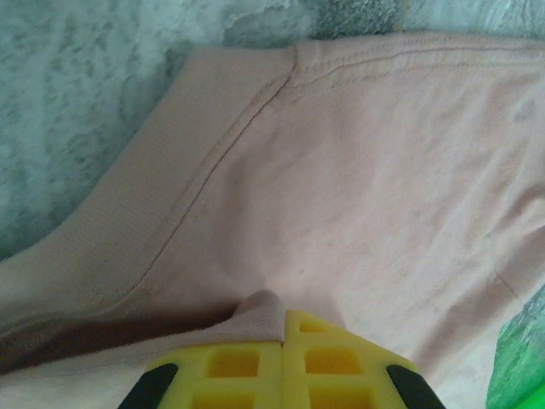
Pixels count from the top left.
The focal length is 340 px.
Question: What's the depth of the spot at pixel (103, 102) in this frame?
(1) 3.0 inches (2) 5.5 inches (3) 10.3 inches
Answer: (1) 3.0 inches

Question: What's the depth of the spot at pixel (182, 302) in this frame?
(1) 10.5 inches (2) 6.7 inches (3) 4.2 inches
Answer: (3) 4.2 inches

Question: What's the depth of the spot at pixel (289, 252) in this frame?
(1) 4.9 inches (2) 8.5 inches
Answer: (1) 4.9 inches

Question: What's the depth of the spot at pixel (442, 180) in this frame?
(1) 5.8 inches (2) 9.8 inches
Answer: (1) 5.8 inches

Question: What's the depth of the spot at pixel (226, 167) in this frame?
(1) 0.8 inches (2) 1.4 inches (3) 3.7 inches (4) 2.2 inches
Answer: (3) 3.7 inches

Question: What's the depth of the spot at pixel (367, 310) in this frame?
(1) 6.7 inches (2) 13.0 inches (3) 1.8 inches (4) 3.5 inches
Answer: (1) 6.7 inches

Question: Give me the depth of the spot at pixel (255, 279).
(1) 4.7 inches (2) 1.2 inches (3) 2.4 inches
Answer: (1) 4.7 inches

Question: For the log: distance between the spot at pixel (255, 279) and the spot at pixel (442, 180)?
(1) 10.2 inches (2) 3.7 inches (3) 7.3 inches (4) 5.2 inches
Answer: (2) 3.7 inches

